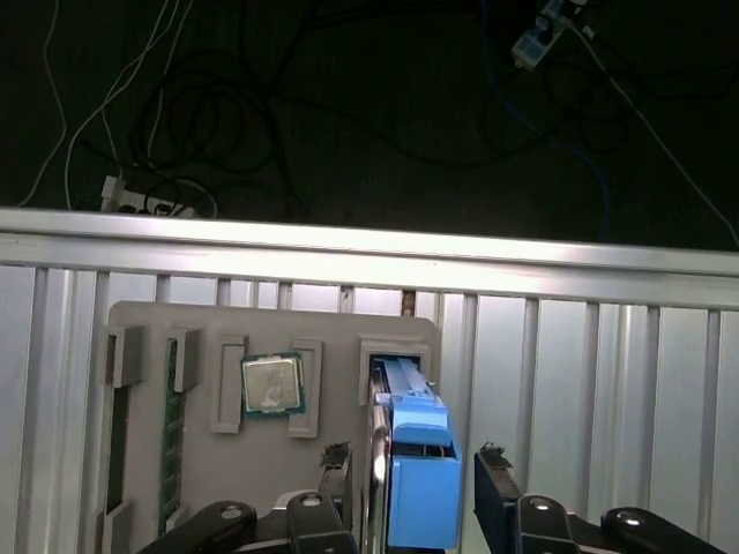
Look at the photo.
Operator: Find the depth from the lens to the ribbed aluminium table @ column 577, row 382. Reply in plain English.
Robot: The ribbed aluminium table @ column 577, row 382 sits about 0.292 meters away.
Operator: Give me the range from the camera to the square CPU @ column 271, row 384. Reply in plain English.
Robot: About 0.272 meters from the camera.
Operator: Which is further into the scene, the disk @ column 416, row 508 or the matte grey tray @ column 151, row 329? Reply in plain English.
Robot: The more distant is the matte grey tray.
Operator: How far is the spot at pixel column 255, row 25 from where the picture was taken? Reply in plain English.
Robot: Roughly 1.108 meters.
